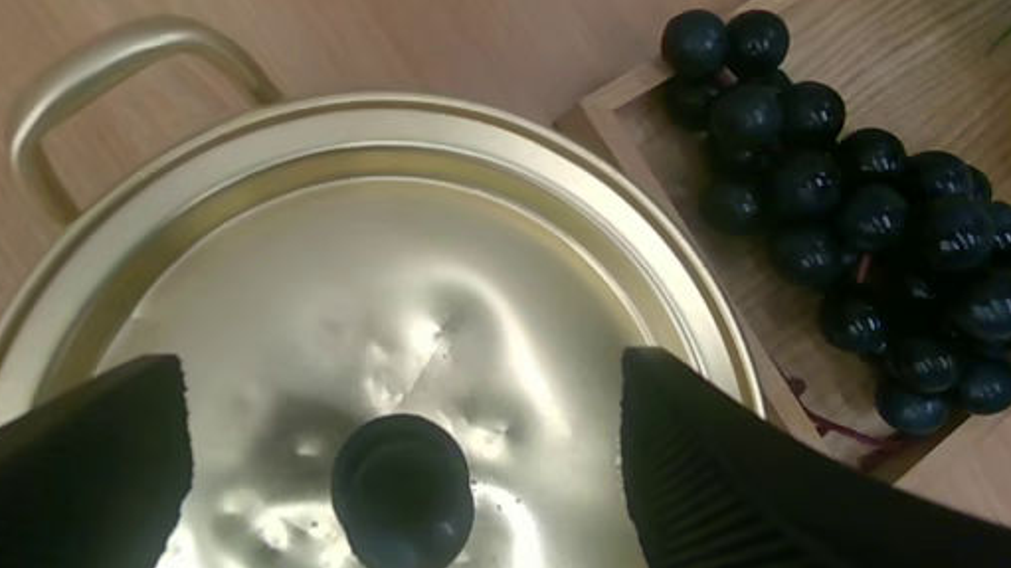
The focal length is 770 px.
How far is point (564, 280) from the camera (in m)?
0.181
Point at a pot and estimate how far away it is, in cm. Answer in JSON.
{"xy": [616, 293], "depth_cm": 18.4}
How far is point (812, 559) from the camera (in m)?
0.061
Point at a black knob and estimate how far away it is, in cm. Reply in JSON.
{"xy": [402, 493], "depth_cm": 13.6}
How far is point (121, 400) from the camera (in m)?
0.101
